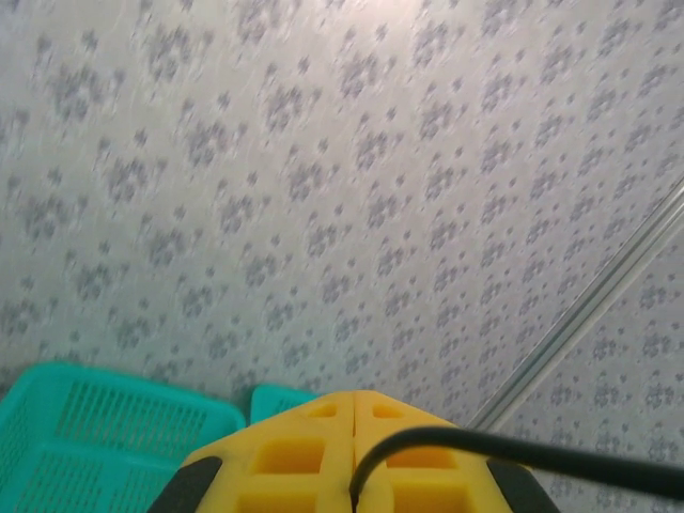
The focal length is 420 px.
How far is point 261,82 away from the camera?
41.2 cm

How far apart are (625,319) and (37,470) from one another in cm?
94.8

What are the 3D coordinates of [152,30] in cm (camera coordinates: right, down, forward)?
(-16.8, -19.6, 35.8)

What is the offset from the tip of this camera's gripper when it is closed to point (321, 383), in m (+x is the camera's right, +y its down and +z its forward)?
(-0.045, 0.175, 0.605)

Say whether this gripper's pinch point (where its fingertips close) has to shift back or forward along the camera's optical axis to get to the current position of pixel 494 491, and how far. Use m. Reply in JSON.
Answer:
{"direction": "back", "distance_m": 0.037}

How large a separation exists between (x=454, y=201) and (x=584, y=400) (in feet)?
1.736

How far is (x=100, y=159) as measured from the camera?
39.9cm

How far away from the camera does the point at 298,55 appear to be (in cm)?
41.0

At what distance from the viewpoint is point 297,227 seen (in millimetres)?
517

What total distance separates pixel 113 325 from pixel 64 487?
193mm

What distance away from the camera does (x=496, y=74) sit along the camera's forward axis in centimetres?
49.8

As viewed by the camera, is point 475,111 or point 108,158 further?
point 475,111

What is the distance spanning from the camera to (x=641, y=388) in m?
0.740

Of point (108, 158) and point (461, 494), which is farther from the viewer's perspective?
point (108, 158)

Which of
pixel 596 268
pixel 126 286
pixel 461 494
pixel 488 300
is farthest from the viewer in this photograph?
pixel 596 268

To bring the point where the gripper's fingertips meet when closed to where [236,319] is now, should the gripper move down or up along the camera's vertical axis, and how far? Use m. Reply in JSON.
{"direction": "down", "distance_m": 0.048}

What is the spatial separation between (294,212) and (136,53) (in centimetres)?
22.3

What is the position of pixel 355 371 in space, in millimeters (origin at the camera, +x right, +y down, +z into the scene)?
(14, 194, 714)

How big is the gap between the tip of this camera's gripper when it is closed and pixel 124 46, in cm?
39.3

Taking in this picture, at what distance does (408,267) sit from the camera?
2.042 feet

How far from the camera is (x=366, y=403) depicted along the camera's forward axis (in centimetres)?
8.3

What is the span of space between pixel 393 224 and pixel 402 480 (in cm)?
51.9

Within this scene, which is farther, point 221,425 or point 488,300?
point 488,300

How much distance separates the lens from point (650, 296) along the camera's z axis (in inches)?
30.04

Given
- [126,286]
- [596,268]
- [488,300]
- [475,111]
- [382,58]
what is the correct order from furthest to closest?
1. [596,268]
2. [488,300]
3. [475,111]
4. [126,286]
5. [382,58]

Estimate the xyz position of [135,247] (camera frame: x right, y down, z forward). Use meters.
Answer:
(-0.233, -0.011, 0.458)

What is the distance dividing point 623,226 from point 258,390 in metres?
0.698
